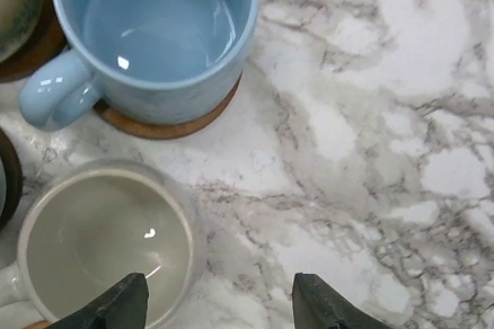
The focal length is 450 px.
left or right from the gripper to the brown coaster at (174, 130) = Left.
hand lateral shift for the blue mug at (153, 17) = Left: 4.4cm.
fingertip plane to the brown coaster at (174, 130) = 14.8cm.
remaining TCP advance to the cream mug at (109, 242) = 9.1cm.
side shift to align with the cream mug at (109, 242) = Left: 7.4cm.
